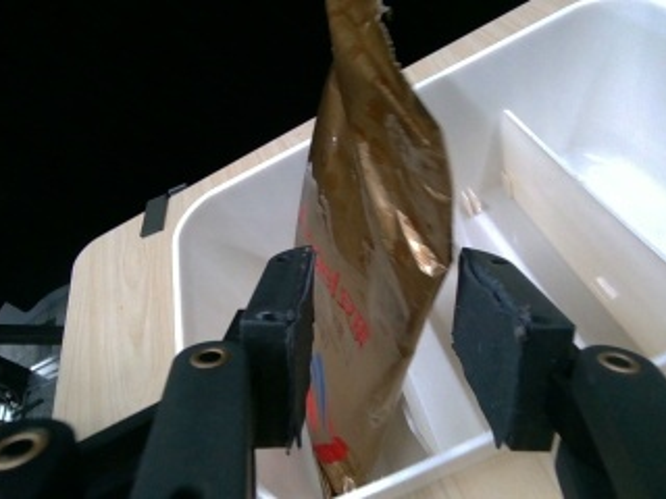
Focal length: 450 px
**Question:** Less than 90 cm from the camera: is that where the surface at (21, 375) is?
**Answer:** No.

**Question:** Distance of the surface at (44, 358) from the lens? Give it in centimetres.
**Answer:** 132.6 cm.

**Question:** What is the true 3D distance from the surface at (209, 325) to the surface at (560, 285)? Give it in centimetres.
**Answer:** 17.0 cm.

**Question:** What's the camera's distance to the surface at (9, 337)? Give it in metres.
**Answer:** 1.184 m.

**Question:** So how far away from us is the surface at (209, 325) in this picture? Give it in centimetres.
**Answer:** 20.1 cm.

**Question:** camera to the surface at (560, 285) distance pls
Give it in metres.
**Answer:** 0.222 m.

